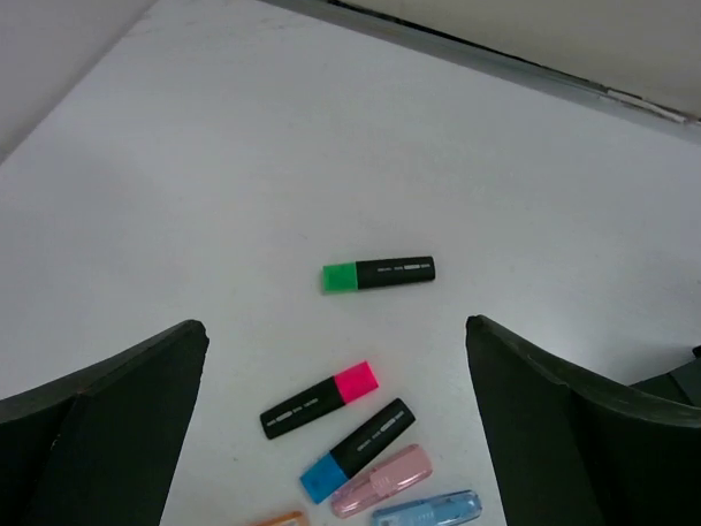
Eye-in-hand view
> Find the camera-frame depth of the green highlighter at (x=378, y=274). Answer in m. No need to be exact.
0.42
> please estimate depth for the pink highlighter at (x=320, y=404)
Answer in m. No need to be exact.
0.38
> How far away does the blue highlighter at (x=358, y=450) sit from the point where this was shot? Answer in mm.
362
